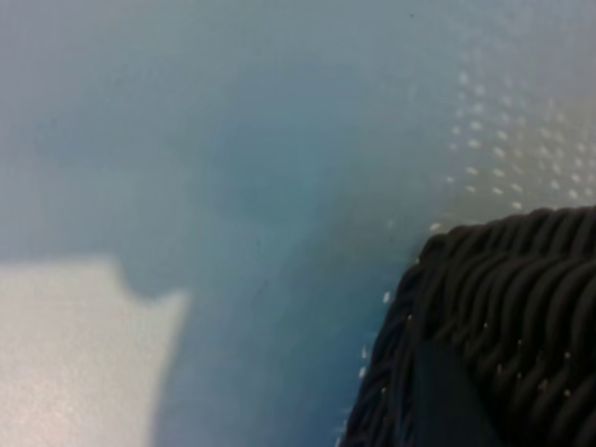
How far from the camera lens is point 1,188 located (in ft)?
0.284
